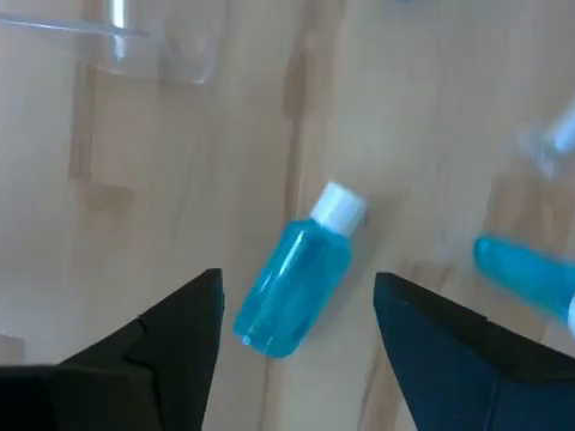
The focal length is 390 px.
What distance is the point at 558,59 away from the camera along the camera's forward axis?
0.172 metres

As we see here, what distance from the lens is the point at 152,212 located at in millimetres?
176

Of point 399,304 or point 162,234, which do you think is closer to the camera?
point 399,304

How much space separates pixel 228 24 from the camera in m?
0.170

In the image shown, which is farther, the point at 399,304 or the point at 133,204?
the point at 133,204

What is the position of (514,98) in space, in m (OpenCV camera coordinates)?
(0.098, -0.051, 0.173)

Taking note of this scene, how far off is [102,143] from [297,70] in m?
0.095

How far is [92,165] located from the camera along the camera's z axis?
0.174 m

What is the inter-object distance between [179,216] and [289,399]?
0.101m

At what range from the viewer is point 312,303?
0.177m

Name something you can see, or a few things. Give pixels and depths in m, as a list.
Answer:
- small blue bottle [297, 287]: 0.174 m

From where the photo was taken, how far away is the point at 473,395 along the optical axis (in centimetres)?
6.6

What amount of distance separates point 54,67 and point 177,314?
6.08 inches

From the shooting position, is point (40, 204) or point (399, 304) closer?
point (399, 304)

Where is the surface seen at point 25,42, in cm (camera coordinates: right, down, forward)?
(-12.0, -7.9, 16.9)

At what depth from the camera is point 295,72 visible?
0.172 meters

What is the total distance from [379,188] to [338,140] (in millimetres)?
28

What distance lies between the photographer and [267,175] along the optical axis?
17.5 centimetres
